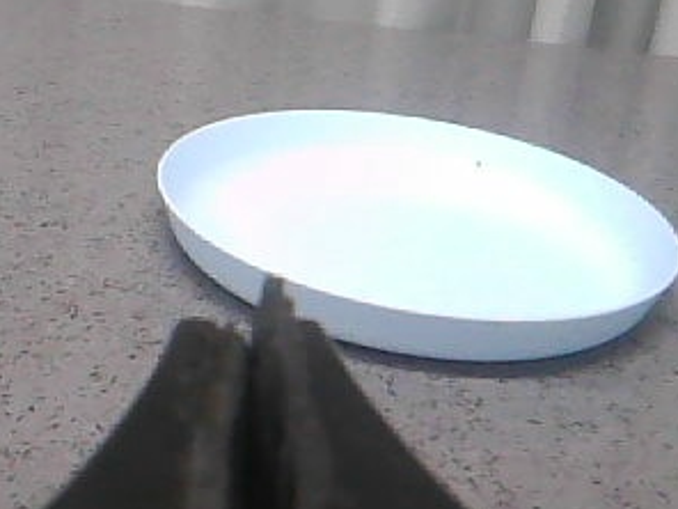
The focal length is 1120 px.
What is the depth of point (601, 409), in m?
0.318
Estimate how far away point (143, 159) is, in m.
0.470
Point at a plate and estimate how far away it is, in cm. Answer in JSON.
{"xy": [418, 235], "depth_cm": 42.2}
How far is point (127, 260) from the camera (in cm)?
37.5
